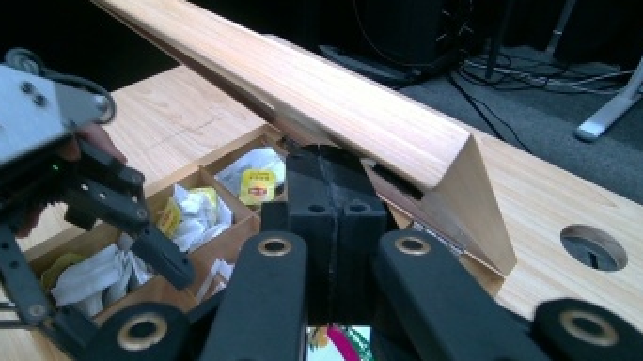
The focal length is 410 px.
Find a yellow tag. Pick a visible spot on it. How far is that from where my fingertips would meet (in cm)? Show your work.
Where the fingertips would meet: at (317, 172), depth ≈ 11.2 cm
Yellow tag: at (260, 181), depth ≈ 33.6 cm
Ahead = object depth - fingertip depth = 33.6 - 11.2 = 22.4 cm
Right of the fingertips ≈ -2.9 cm
Down from the fingertips ≈ 2.1 cm
Distance = sqrt(ahead^2 + right^2 + down^2) = sqrt(22.4^2 + (-2.9)^2 + 2.1^2) = 22.7 cm
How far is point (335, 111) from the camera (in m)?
0.08
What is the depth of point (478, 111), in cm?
160.0
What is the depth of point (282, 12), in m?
1.53
